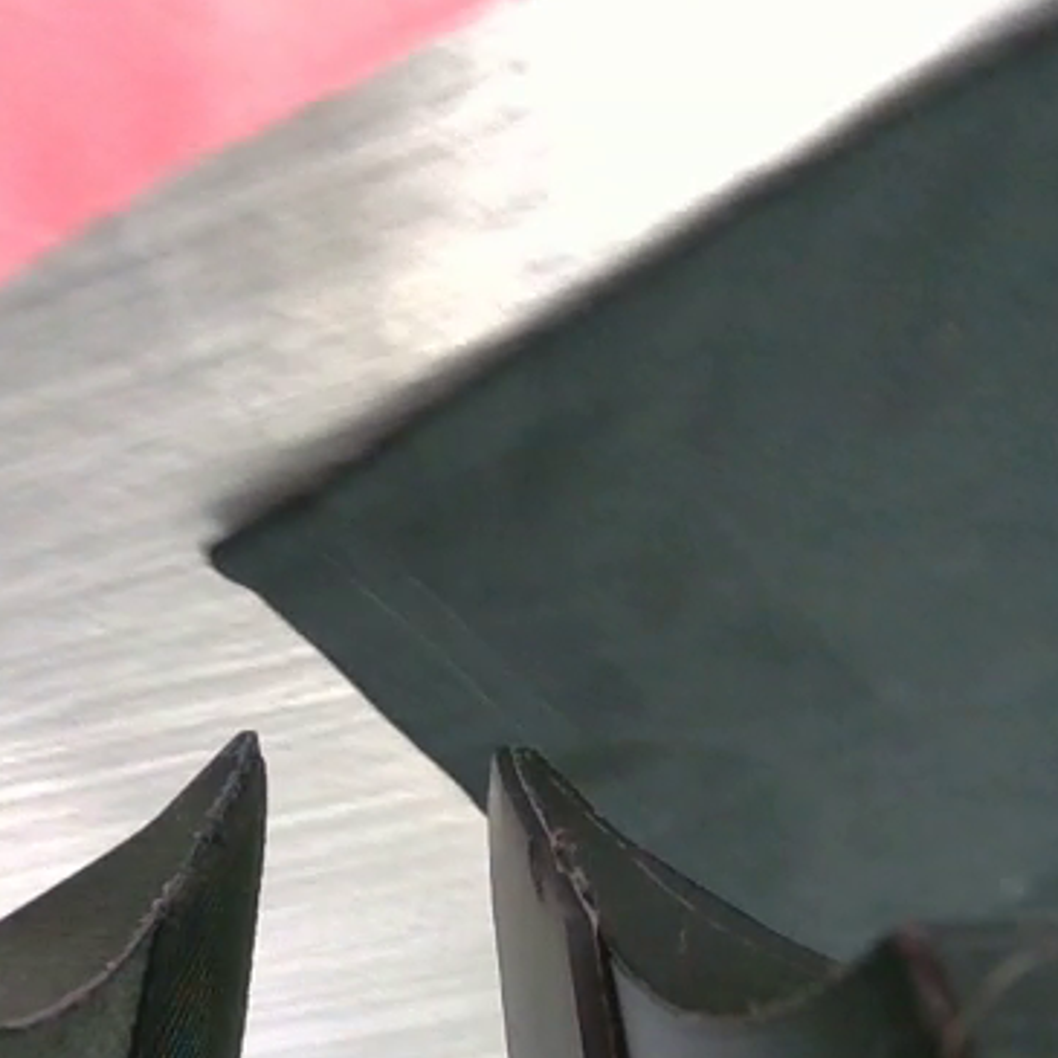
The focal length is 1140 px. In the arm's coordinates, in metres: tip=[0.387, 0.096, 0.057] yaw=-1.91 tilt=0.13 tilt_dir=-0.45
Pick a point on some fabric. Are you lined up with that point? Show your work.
Fabric: pixel (888, 546)
Where the gripper would land: (384, 549)
Offset right in the picture ≈ 0.082 m
Offset up in the picture ≈ -0.001 m
Picture right, in the arm's axes = (cos(yaw), sin(yaw)) = (cos(-1.91), sin(-1.91)) = (-0.333, -0.943)
Picture up, in the arm's axes = (-sin(yaw), cos(yaw)) = (0.943, -0.333)
Move = offset right * picture right + offset up * picture up = 0.082 * (-0.333, -0.943) + (-0.001) * (0.943, -0.333) = (-0.028, -0.077) m
Goal = tip + move = (0.387, 0.096) + (-0.028, -0.077) = (0.359, 0.019) m
Distance to move = sqrt((-0.028)^2 + (-0.077)^2) = 0.082 m
Lined up (within 0.02 m)? 0.082 >= 0.02, so no
